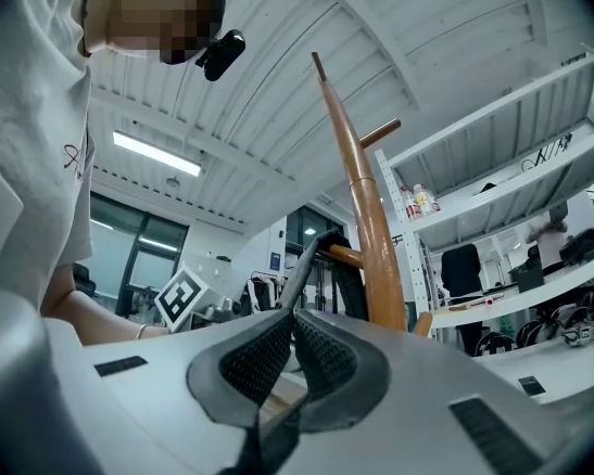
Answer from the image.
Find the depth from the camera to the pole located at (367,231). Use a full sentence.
In this image, the depth of the pole located at (367,231) is roughly 0.5 feet.

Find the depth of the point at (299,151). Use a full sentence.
In this image, the depth of the point at (299,151) is roughly 6.3 feet.

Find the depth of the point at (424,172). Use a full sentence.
In this image, the depth of the point at (424,172) is roughly 2.9 feet.

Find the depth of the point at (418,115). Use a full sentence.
In this image, the depth of the point at (418,115) is roughly 4.0 feet.

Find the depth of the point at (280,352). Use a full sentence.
In this image, the depth of the point at (280,352) is roughly 0.3 feet.

